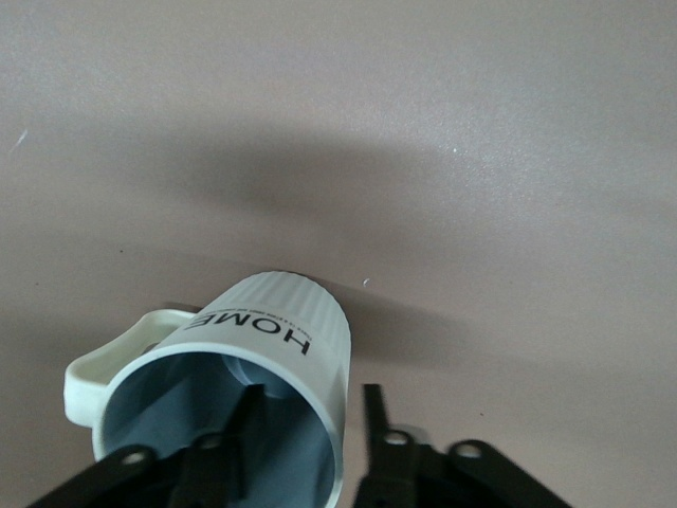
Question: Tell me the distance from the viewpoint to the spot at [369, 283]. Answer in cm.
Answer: Maybe 21.2 cm.

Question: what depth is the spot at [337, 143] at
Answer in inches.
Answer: 7.8 in from the camera.

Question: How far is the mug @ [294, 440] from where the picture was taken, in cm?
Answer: Roughly 17.0 cm from the viewpoint.

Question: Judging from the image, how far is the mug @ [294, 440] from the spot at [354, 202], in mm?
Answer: Roughly 112 mm.

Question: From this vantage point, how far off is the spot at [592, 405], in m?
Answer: 0.215 m, roughly.

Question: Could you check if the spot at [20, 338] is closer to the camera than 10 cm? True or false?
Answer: False

